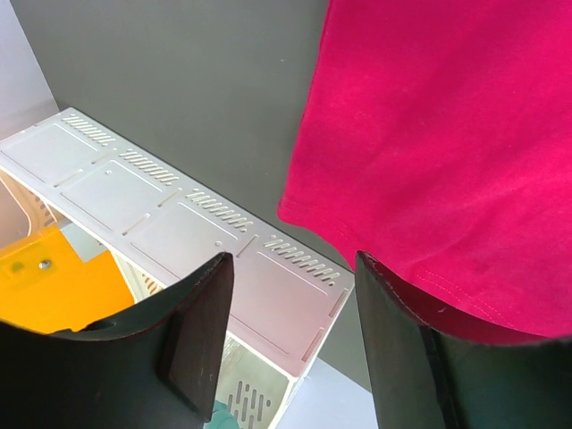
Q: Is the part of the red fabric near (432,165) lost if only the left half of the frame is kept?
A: yes
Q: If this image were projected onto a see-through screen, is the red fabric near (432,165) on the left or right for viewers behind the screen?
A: left
